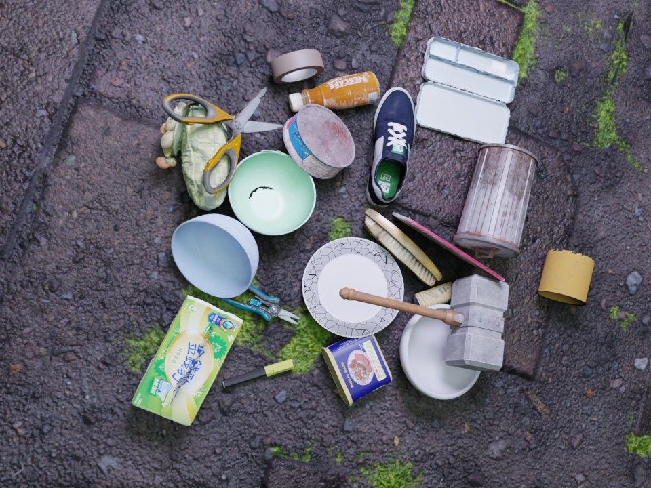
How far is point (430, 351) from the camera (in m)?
1.153
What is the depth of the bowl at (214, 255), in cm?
105.6
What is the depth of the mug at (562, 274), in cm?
128.4
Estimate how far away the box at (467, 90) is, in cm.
126.4
